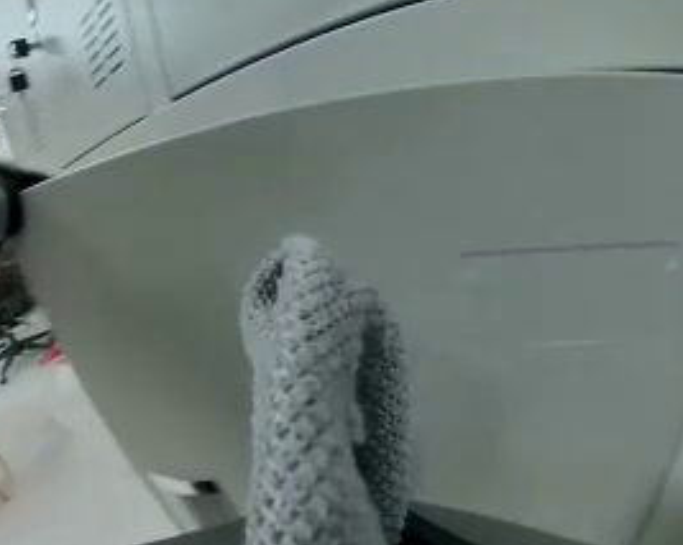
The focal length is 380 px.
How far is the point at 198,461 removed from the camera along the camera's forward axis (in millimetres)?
164

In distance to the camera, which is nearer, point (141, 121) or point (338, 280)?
point (338, 280)

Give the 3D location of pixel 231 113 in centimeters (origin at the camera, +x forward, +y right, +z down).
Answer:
(19.8, -5.9, -8.4)

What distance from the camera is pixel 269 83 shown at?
0.174 m

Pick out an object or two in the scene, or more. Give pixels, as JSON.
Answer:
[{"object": "grey waffle-weave cloth", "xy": [323, 438]}]

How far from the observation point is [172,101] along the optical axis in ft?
0.739

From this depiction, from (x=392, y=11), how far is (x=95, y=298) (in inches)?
6.05

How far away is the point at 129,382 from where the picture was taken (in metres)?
0.153

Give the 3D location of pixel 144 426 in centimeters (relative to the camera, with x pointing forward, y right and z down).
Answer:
(16.3, -9.3, 6.9)

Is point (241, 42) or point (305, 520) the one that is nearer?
point (305, 520)

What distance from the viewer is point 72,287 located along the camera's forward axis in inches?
5.48

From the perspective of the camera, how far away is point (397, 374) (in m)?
0.085

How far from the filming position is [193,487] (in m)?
0.173

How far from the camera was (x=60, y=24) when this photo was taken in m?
0.290

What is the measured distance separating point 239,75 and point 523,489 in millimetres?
237

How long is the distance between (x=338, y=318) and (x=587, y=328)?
8.9cm

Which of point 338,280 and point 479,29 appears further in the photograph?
point 479,29

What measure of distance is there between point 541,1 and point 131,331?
182 millimetres
